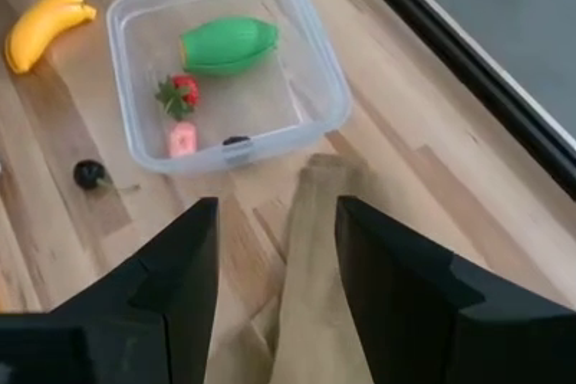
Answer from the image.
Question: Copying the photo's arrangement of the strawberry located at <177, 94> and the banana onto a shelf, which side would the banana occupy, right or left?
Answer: Left.

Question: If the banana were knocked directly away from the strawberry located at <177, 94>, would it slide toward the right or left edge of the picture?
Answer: Left.

